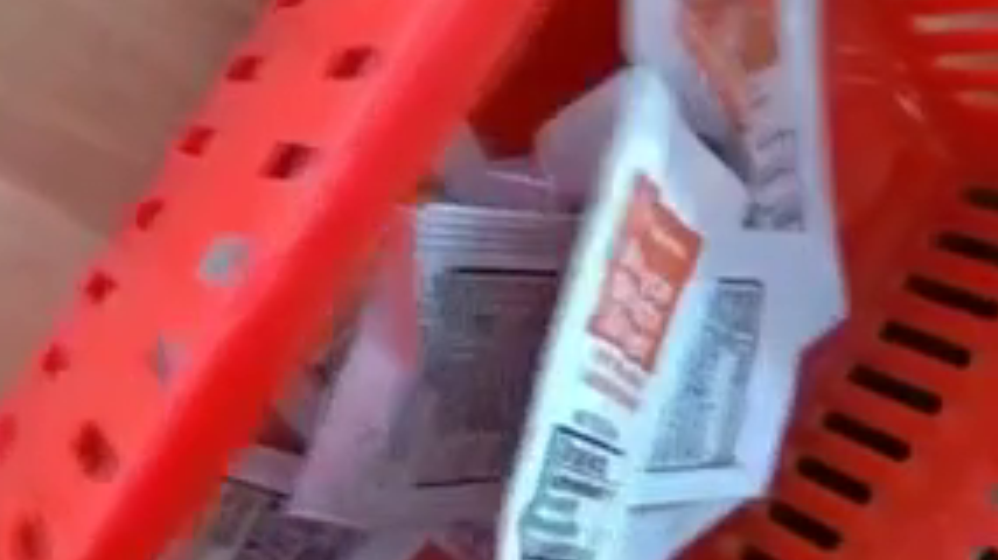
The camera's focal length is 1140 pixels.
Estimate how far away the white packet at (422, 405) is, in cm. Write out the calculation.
Physical size ~ 3.3 cm
Opposite edges: (387, 525), (482, 210)
Size in the image = sqrt((482 - 387)**2 + (525 - 210)**2) = 329 px
Depth = focal length * physical size / size in the image = 1140 * 3.3 / 329 = 11.4 cm
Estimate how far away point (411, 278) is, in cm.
10.5
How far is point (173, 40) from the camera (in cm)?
9.8
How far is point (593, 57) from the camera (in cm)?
11.5
